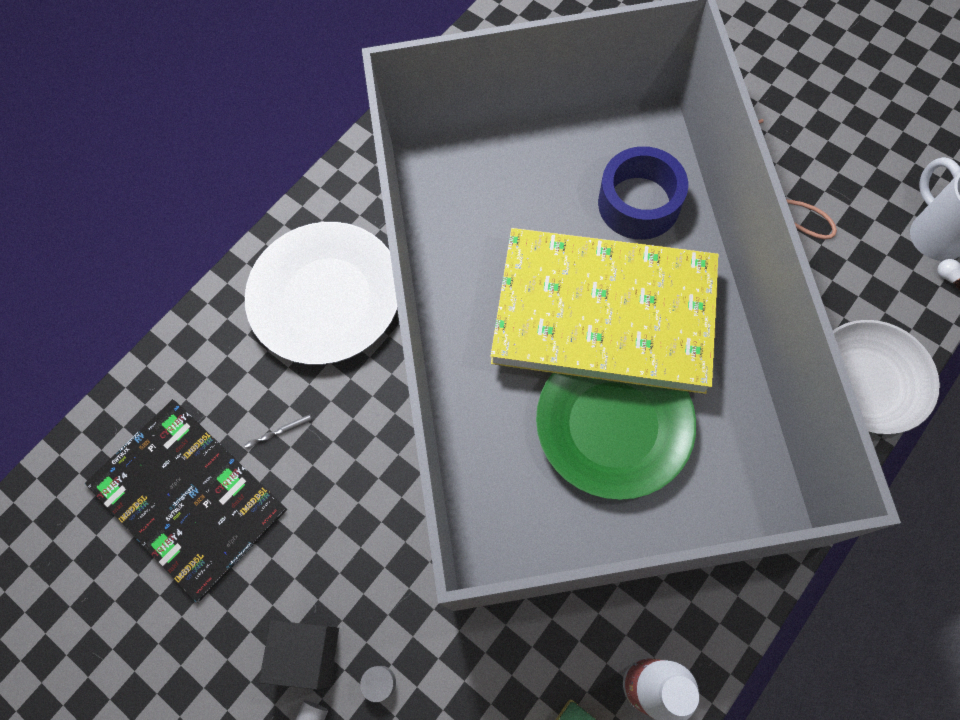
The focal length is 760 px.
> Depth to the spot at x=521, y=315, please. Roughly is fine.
Around 0.86 m.
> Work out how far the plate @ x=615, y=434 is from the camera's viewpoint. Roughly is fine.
Approximately 0.85 m.
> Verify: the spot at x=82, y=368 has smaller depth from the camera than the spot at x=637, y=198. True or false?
false
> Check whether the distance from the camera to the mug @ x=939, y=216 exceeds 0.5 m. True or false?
true
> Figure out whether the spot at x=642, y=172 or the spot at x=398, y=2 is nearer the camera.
Should be the spot at x=642, y=172.
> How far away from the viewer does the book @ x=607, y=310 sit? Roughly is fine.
I'd estimate 0.86 m.
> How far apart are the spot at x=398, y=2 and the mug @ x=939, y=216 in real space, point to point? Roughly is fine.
Roughly 1.87 m in a straight line.
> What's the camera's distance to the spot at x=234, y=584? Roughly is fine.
0.82 m, roughly.
